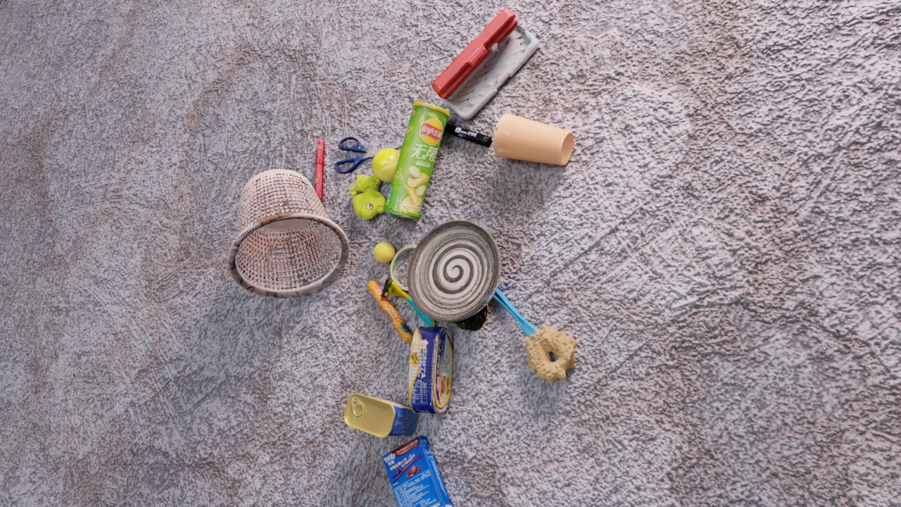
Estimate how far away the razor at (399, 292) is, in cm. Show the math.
Edges: (384, 282), (433, 326)
Physical size across the line of sight: about 11.9 cm
Apparent size = sqrt((433 - 384)^2 + (326 - 282)^2) = 66 px
Focal length: about 650 px
Distance from the camera = focal length * physical size / apparent size = 650 * 11.9 / 66 = 117.2 cm
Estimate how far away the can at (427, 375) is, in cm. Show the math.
Edges: (432, 327), (430, 413)
Physical size across the line of sight: about 14.7 cm
Apparent size = sqrt((432 - 430)^2 + (413 - 327)^2) = 86 px
Distance from the camera = focal length * physical size / apparent size = 650 * 14.7 / 86 = 111.1 cm
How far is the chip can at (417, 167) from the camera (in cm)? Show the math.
Edges: (432, 104), (400, 217)
Physical size across the line of sight: about 22.0 cm
Apparent size = sqrt((432 - 400)^2 + (217 - 104)^2) = 117 px
Distance from the camera = focal length * physical size / apparent size = 650 * 22.0 / 117 = 122.2 cm
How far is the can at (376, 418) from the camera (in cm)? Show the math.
Edges: (345, 408), (416, 427)
Physical size across the line of sight: about 12.6 cm
Apparent size = sqrt((416 - 345)^2 + (427 - 408)^2) = 73 px
Distance from the camera = focal length * physical size / apparent size = 650 * 12.6 / 73 = 112.2 cm
